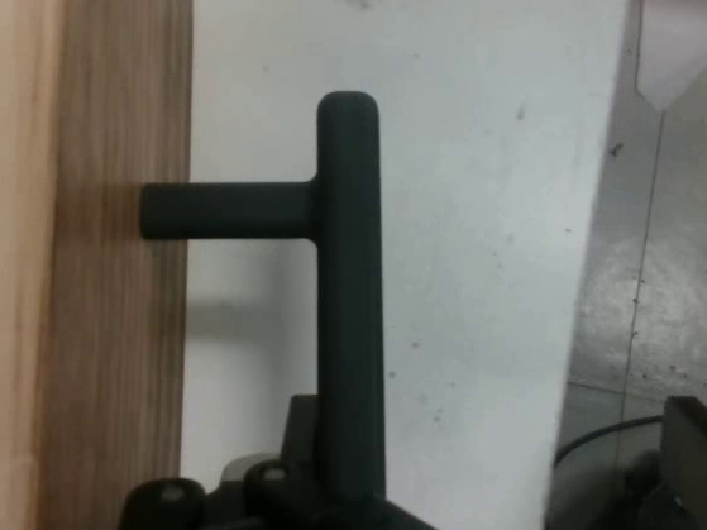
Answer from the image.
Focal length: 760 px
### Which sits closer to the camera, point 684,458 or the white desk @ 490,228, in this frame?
point 684,458

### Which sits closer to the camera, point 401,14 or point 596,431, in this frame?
point 401,14

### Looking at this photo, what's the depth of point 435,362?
24.6 centimeters

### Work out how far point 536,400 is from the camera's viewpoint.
24.3 centimeters

